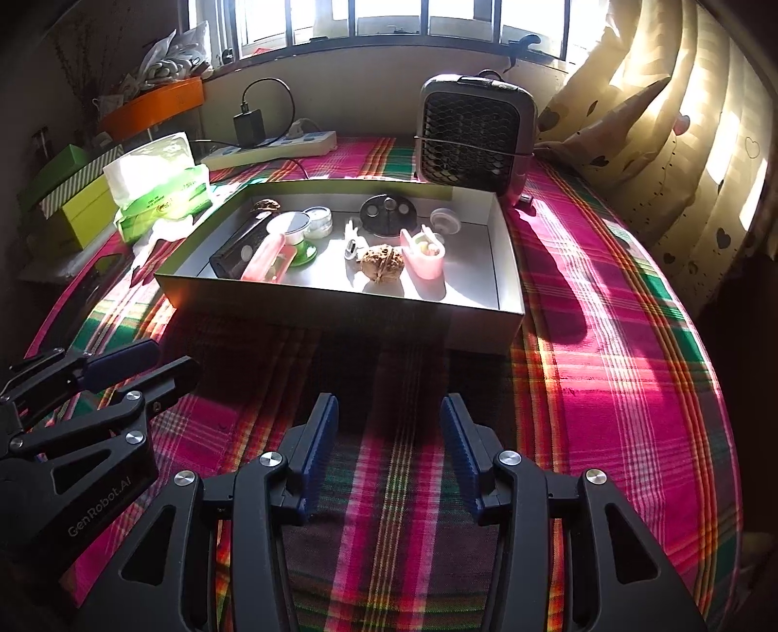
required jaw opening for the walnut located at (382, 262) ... 2.7 cm
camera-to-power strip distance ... 39.2 cm
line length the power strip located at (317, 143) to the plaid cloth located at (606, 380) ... 46.8 cm
